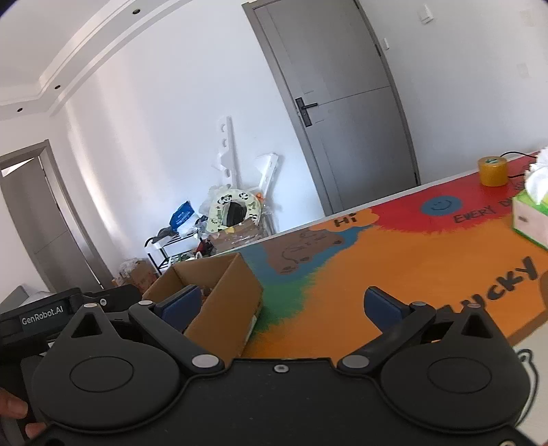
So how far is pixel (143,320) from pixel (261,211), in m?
1.770 m
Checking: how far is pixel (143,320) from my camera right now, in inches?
2.9 in
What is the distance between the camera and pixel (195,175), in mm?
2049 mm
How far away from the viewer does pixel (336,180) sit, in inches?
78.5 in
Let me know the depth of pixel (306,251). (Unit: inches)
20.4 in
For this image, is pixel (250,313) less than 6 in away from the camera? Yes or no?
no
